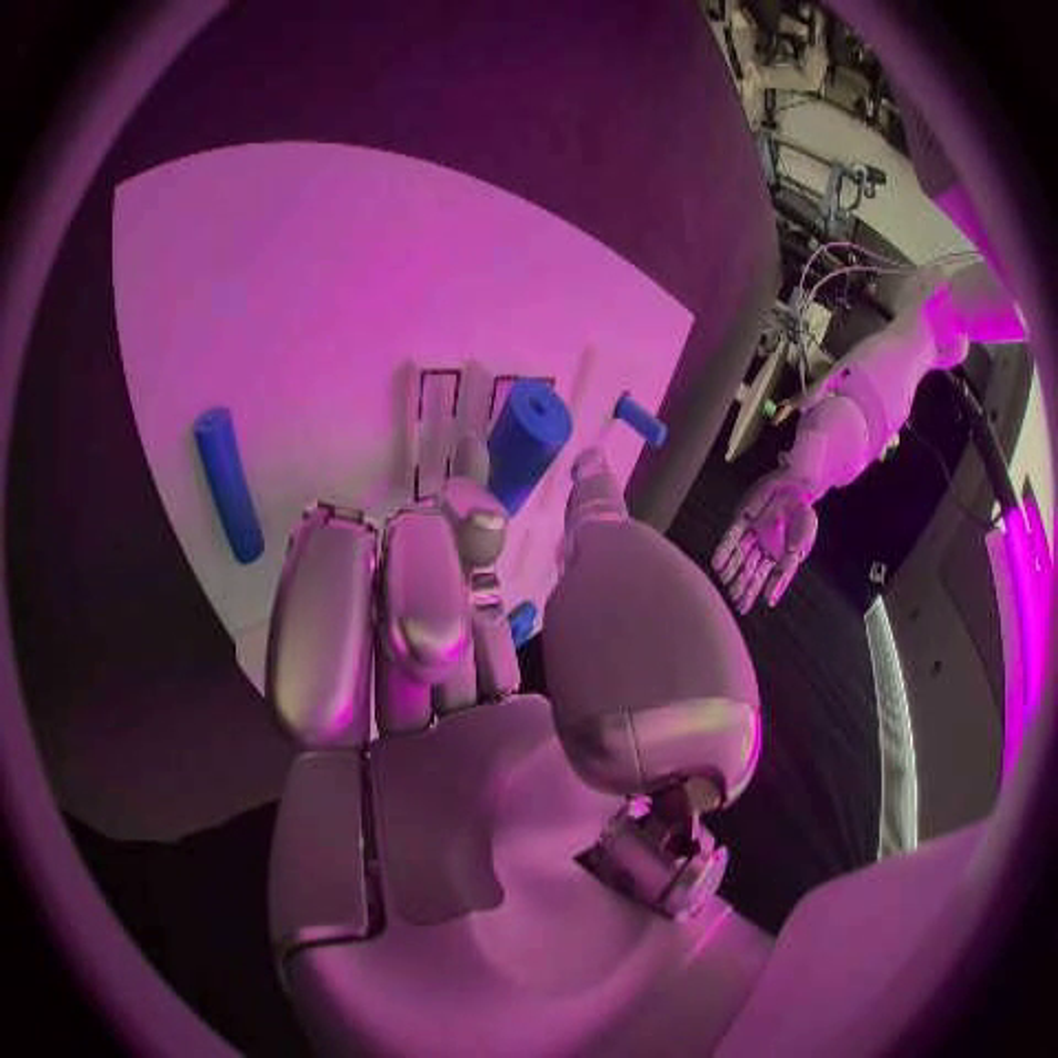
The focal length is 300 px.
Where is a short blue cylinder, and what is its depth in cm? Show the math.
Location: (525, 435)
Edge pixels: (492, 427), (553, 458)
Size in the image = √((553 - 492)² + (458 - 427)²) = 68 px
Actual size ≈ 2.9 cm
Distance = focal length × actual size / size in the image = 300 × 2.9 / 68 = 12.8 cm
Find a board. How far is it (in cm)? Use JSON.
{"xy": [309, 263], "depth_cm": 6.3}
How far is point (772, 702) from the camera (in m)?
0.701
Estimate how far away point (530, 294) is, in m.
0.119
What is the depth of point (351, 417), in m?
0.101
